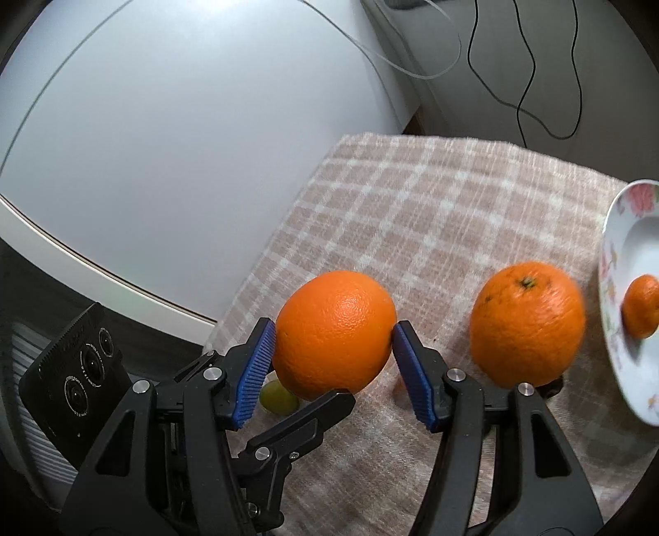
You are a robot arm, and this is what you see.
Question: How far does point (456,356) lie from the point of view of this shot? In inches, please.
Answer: From the viewpoint of this photo, point (456,356) is 6.1 in away.

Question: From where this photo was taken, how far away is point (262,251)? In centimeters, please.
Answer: The distance from the camera to point (262,251) is 34.3 cm.

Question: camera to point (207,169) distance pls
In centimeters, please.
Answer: Relative to the camera, point (207,169) sits at a depth of 27.7 cm.

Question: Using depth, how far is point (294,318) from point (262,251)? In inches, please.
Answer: From point (294,318) to point (262,251) it is 9.5 in.

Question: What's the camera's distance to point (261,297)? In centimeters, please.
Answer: The camera sees point (261,297) at a depth of 29.3 cm.

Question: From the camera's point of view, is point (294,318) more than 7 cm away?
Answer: Yes

